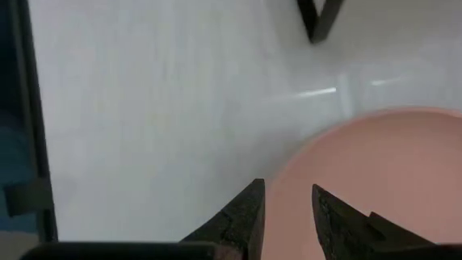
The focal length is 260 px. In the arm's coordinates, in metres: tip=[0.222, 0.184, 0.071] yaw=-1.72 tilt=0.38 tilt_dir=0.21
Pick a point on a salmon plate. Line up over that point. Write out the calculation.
Salmon plate: at (405, 190)
Where the gripper would land: (289, 171)
Gap right in the picture ≈ 0.075 m
Gap up in the picture ≈ -0.013 m
Picture right, in the arm's axes = (cos(yaw), sin(yaw)) = (cos(-1.72), sin(-1.72)) = (-0.149, -0.989)
Picture up, in the arm's axes = (-sin(yaw), cos(yaw)) = (0.989, -0.149)
Move = gap right · picture right + gap up · picture up = 0.075 · (-0.149, -0.989) + (-0.013) · (0.989, -0.149) = (-0.024, -0.072) m
Target = tip + move = (0.222, 0.184) + (-0.024, -0.072) = (0.198, 0.112) m
Distance to move = √((-0.024)² + (-0.072)²) = 0.076 m
Lined up before moving (within 0.02 m)? 0.076 ≥ 0.02, so no
